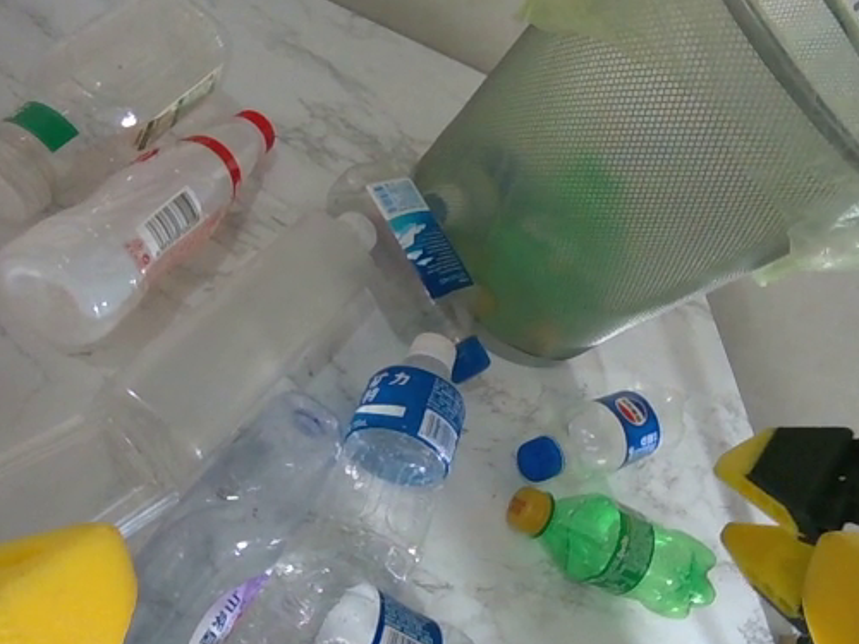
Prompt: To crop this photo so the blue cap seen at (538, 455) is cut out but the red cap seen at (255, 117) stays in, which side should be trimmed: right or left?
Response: Right

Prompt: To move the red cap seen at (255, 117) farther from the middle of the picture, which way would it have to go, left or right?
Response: Left

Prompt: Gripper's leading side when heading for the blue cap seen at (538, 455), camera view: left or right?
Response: Right

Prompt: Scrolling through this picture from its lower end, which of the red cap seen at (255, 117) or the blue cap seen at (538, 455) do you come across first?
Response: The blue cap

